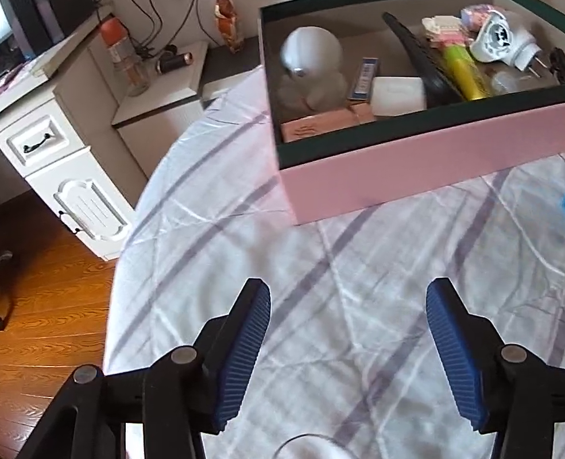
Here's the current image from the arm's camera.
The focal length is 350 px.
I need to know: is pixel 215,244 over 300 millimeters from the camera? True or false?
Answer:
false
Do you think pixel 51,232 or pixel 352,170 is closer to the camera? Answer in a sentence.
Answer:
Of pixel 352,170 and pixel 51,232, the one nearer the lens is pixel 352,170.
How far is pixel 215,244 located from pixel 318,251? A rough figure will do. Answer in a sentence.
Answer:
A string stretched from pixel 215,244 to pixel 318,251 would measure 64 millimeters.
